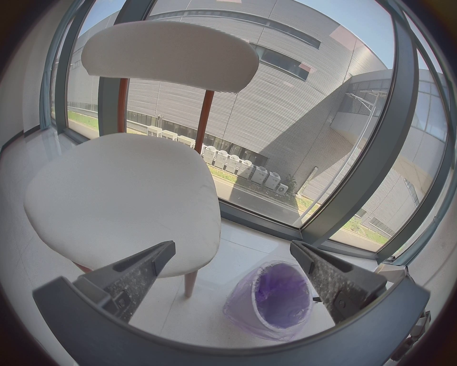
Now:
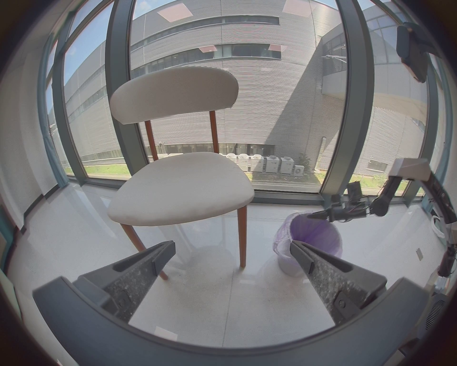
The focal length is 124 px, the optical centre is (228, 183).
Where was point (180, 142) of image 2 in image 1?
[164, 121]
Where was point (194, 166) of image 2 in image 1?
[147, 161]
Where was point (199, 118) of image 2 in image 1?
[195, 99]
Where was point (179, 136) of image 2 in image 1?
[166, 113]
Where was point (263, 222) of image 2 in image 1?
[229, 246]
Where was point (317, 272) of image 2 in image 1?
on the gripper
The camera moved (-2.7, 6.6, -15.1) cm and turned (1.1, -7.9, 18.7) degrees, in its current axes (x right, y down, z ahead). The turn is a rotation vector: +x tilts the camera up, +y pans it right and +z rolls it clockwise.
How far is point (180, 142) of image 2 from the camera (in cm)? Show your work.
In image 1: (164, 121)
Lens distortion: too large to triangulate
Depth by eye ≈ 81.8 cm
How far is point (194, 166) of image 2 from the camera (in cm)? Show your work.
In image 1: (147, 161)
Lens distortion: too large to triangulate
Depth by eye ≈ 39.9 cm
